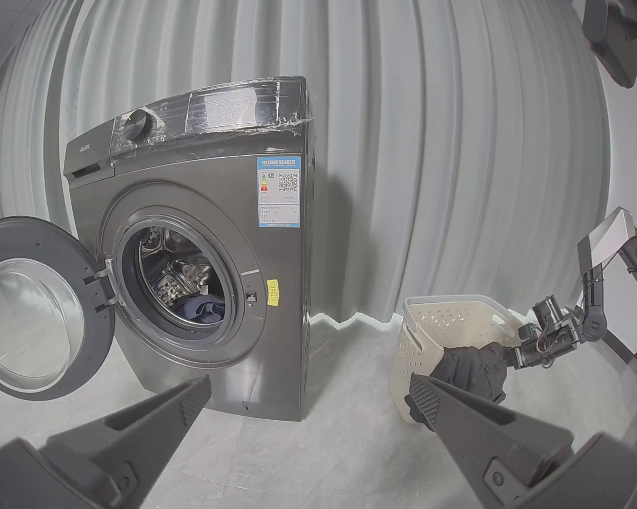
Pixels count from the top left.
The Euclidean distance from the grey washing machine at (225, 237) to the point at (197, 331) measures 31.5 centimeters.
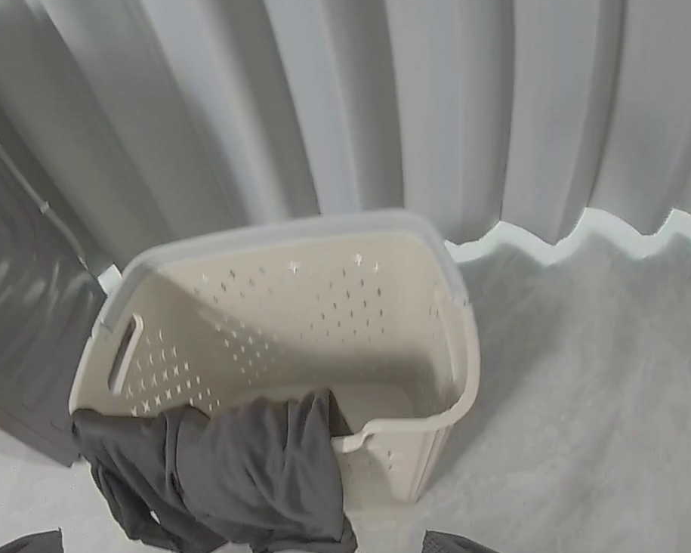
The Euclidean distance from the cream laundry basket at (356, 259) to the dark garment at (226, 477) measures 29.7 centimeters.
